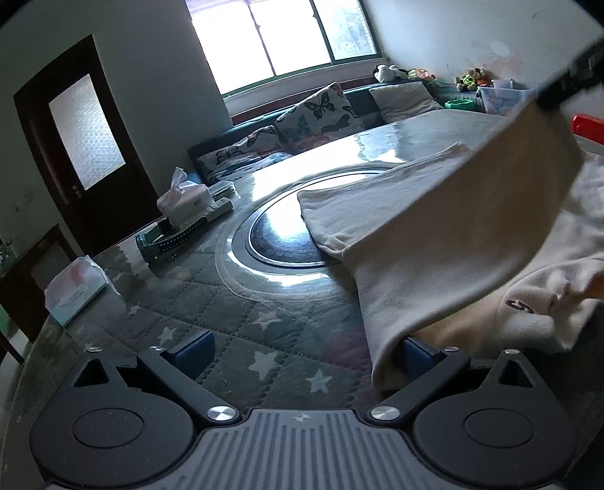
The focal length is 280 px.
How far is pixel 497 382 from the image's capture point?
6.3cm

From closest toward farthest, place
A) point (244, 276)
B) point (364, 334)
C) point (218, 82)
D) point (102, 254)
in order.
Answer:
point (364, 334) → point (244, 276) → point (102, 254) → point (218, 82)

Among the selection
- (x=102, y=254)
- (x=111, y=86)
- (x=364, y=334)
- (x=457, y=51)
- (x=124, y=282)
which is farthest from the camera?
(x=457, y=51)

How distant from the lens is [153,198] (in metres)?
2.02

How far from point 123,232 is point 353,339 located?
254.9 cm

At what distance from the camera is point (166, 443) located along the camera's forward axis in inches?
1.75

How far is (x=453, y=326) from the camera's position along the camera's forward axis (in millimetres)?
140

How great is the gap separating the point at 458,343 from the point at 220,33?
3.20 metres

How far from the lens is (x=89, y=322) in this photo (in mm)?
320

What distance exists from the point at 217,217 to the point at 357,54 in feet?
10.89

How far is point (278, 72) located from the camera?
2.46 metres

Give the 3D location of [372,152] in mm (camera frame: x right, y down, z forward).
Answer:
(132, -219, 503)

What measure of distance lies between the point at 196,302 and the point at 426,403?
10.07 inches

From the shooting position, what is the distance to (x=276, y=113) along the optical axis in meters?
1.97

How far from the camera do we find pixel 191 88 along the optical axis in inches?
67.20

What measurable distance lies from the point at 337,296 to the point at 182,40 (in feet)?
7.75

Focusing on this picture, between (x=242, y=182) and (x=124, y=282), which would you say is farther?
(x=242, y=182)

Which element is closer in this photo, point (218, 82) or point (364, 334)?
point (364, 334)

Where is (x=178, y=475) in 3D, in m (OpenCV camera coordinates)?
(-0.023, 0.038, 0.037)

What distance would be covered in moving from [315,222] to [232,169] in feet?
5.37

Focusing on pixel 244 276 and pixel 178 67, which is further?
pixel 178 67

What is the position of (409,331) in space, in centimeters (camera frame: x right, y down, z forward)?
(5.4, 3.4, 13.4)

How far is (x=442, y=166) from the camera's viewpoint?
1.135 feet
